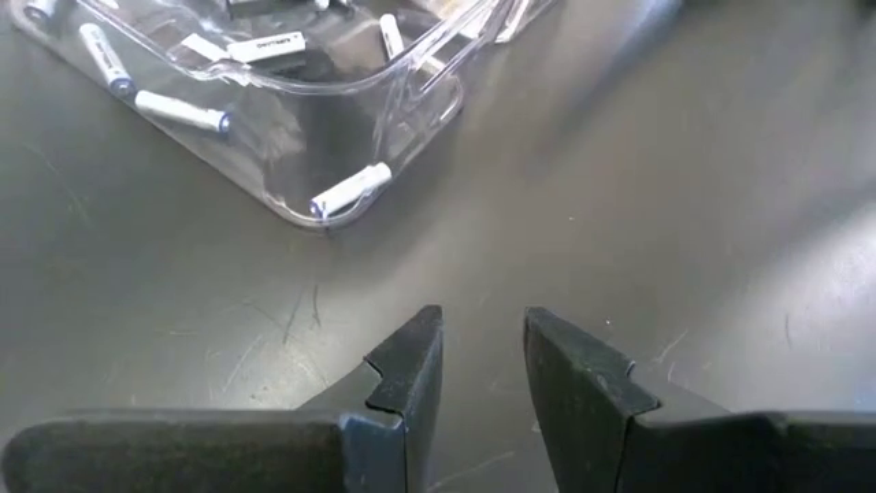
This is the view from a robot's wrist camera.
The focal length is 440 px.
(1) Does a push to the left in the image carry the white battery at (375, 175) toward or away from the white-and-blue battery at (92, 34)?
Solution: toward
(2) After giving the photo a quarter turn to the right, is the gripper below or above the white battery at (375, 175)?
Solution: below
